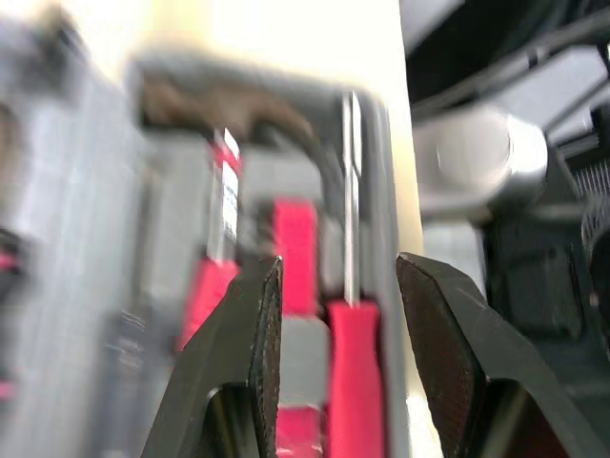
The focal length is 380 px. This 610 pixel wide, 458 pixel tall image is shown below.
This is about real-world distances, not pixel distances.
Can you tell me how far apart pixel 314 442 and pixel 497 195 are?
23.3cm

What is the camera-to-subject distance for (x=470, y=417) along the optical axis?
0.061m

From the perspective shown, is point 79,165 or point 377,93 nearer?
point 79,165

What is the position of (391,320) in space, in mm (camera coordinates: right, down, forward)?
(35, 39, 161)

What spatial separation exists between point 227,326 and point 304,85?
0.138 metres

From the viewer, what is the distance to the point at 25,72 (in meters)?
0.145

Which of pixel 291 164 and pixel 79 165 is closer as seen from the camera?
pixel 79 165

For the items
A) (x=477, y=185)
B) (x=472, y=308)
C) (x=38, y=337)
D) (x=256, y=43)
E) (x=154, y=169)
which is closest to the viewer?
(x=472, y=308)

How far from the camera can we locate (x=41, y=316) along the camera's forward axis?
0.122m

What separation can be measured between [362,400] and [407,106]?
154 mm

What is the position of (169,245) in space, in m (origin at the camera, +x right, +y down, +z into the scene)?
(-0.054, 0.006, 0.144)

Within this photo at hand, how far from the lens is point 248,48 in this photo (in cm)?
19.1

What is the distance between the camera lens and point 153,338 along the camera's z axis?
0.446ft

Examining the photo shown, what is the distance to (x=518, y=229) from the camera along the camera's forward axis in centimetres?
28.9

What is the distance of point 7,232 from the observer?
126mm

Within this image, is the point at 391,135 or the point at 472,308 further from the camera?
the point at 391,135

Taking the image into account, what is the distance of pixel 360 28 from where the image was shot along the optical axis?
0.713 feet

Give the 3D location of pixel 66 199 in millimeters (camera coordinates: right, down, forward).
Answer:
(-88, -11, 134)

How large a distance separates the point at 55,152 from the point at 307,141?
10.1 centimetres

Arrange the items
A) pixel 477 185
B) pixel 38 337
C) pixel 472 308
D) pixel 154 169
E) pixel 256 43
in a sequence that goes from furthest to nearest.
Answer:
1. pixel 477 185
2. pixel 256 43
3. pixel 154 169
4. pixel 38 337
5. pixel 472 308

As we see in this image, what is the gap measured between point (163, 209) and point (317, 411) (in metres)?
0.098

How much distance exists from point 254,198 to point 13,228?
0.281 ft

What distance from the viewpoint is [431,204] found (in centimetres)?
32.1
